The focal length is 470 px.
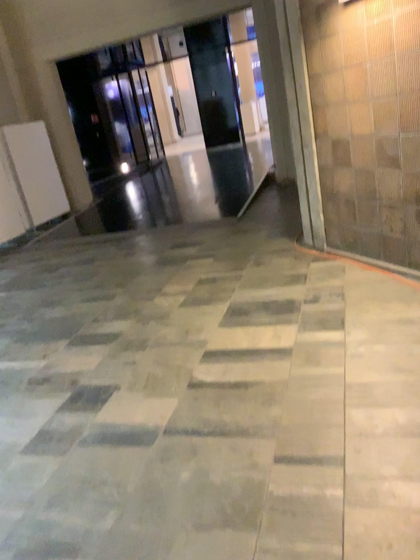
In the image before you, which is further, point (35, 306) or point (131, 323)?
point (35, 306)

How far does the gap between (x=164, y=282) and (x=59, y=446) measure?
2315 millimetres

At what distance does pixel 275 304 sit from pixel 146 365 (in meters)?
1.12

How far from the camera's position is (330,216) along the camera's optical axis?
424 cm

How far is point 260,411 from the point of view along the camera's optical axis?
7.83 feet

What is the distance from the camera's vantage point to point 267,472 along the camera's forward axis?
200cm

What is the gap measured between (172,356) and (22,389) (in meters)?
1.03

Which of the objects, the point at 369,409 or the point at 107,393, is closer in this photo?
the point at 369,409

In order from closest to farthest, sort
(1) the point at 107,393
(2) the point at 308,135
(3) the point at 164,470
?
(3) the point at 164,470 → (1) the point at 107,393 → (2) the point at 308,135

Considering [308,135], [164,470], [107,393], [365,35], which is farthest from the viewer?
[308,135]

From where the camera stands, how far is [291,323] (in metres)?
3.24

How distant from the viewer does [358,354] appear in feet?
8.88

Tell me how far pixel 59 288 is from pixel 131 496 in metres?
3.29

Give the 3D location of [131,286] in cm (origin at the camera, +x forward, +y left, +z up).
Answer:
(463, 77, -13)

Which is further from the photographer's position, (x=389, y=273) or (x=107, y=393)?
(x=389, y=273)

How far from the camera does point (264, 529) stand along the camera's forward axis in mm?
1747

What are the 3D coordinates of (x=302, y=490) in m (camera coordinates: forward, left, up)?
(1.87, -0.37, -0.87)

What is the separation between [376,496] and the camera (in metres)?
1.77

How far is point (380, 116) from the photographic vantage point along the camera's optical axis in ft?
10.8

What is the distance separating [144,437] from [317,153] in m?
2.88

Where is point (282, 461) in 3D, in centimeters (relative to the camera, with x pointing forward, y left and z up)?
(203, -32, -81)

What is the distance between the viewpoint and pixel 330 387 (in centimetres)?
246

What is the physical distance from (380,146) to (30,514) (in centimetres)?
314
